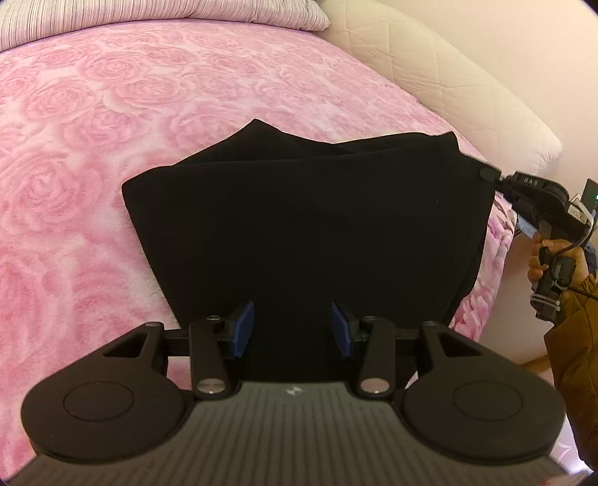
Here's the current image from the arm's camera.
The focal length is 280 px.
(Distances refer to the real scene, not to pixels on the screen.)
[request] how far between the point at (111, 107) and the point at (151, 115)
[reply] 5.8cm
[request] Identify whichever of the point at (443, 127) and the point at (142, 239) lies farther from the camera.
[reply] the point at (443, 127)
[request] how far the cream quilted headboard seen at (448, 86) from the point at (305, 37)
[reply] 50.8cm
[request] Next, the distance between the pink rose-patterned blanket seen at (111, 131) and the point at (194, 272).
[reply] 20.4cm
